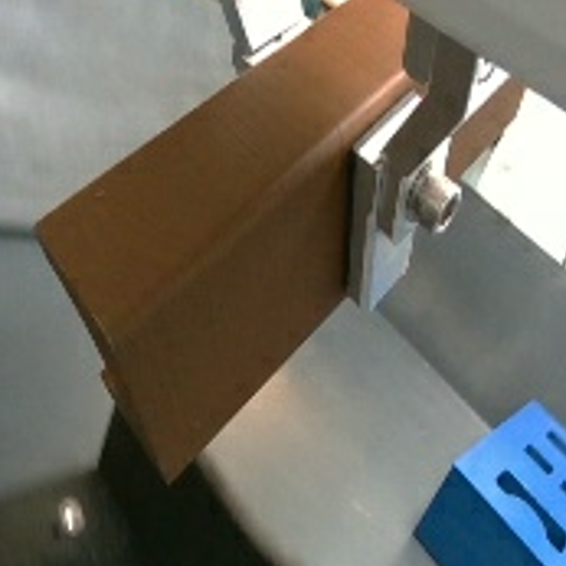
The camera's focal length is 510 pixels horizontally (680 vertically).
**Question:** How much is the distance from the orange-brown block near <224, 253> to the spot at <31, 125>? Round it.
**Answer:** 32 centimetres

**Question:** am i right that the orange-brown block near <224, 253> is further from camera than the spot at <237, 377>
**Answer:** no

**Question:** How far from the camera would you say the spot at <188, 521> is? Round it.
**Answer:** 20 centimetres

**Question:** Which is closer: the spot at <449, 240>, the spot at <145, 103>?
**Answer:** the spot at <145, 103>

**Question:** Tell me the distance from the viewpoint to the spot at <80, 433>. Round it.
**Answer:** 26 centimetres

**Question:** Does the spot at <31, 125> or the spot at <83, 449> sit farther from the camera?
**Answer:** the spot at <31, 125>

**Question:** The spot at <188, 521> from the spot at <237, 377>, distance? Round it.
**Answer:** 10 centimetres

